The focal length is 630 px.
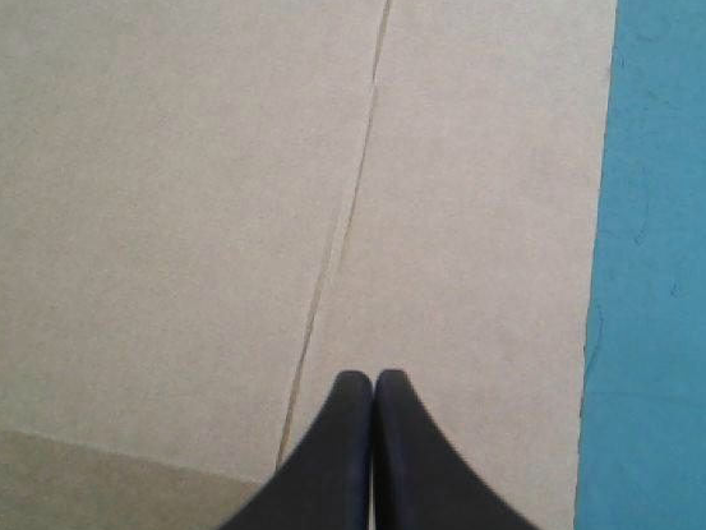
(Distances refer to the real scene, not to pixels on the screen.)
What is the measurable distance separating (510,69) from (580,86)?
0.03 m

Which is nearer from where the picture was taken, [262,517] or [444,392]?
[262,517]

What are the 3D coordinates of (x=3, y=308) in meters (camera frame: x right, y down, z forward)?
(-0.133, 0.016, 0.245)

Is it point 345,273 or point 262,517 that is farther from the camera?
point 345,273

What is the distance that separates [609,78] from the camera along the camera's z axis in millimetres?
271

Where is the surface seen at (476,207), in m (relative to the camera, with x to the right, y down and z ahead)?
(0.050, -0.023, 0.254)

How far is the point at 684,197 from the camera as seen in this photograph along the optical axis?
0.829ft

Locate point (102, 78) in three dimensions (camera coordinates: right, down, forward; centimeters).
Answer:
(-10.9, -8.1, 27.6)

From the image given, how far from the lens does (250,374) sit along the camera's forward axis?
23.5 centimetres

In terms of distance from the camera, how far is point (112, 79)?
10.87 inches

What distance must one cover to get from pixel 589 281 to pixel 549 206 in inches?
1.33

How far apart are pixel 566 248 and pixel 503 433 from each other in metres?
0.08

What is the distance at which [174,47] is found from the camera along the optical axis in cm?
28.1

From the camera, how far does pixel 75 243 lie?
0.25 meters

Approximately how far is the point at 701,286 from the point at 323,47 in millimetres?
184

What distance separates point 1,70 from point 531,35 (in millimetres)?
233

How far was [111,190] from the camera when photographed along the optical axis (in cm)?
26.0

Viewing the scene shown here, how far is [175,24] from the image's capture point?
28.5 centimetres

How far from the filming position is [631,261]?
245mm

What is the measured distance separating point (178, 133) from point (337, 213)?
0.08 metres

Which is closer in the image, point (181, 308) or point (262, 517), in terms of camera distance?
point (262, 517)
